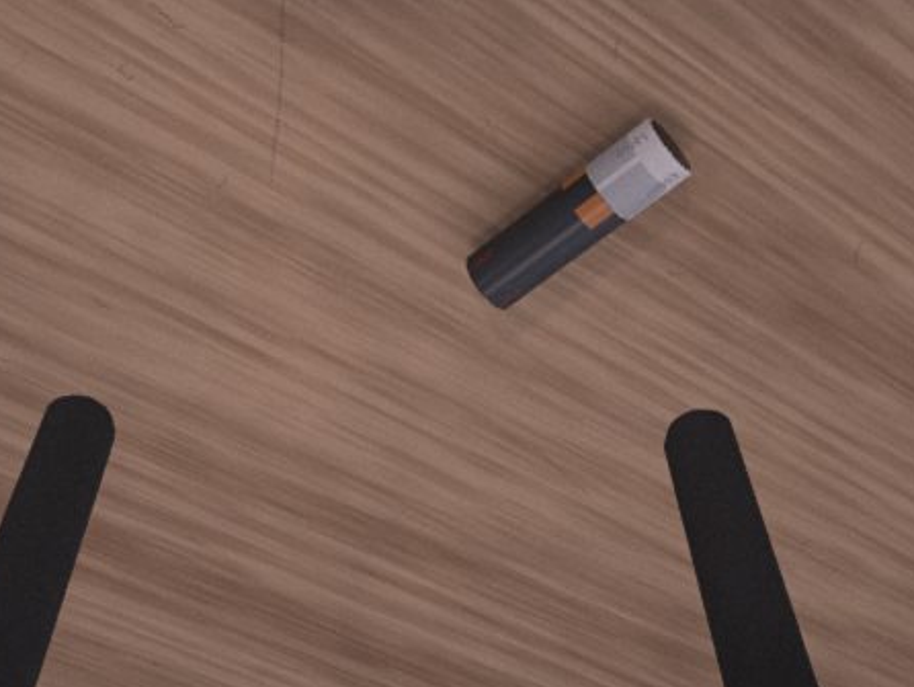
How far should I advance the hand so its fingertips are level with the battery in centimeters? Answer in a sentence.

In the gripper's forward direction, the gap from the tips to the battery measures 8.2 cm.

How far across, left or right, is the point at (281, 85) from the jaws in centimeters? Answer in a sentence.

The lateral move that lines the hand up with the point at (281, 85) is 2.4 cm left.

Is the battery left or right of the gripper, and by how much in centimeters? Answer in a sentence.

To be in line with the battery, the fingertips should slide 3.6 cm right.

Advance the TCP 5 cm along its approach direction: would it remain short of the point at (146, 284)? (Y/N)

Y

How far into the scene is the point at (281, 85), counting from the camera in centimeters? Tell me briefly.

The depth of the point at (281, 85) is 21.1 cm.

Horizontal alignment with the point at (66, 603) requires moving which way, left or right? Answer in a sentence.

Aligning the TCP with the point at (66, 603) requires a shift to the left.

